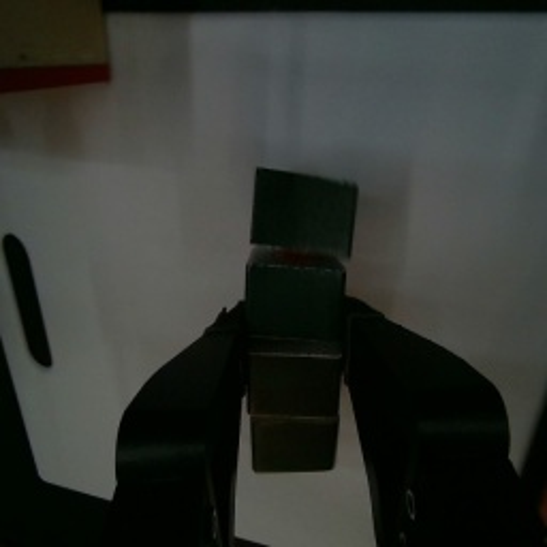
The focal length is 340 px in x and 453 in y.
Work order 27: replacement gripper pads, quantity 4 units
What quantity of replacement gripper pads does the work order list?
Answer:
The work order lists 4 units.
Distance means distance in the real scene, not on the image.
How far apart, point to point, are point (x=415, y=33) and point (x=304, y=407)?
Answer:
Close to 124 mm.
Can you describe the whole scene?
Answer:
Two black gripper fingers reach in from the bottom of a dimly lit view, on either side of a row of dark blocks. The blocks are over a pale surface, with the one at the far end sitting at a slight angle. A tan object with a red edge is partly visible in the top left corner.
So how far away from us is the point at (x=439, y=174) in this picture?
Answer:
It's roughly 155 mm from the lens.
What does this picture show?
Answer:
It shows a black gripper around a line of dark blocks over a pale surface in dim light.
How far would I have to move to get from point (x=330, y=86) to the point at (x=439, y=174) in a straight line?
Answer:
Approximately 59 mm.
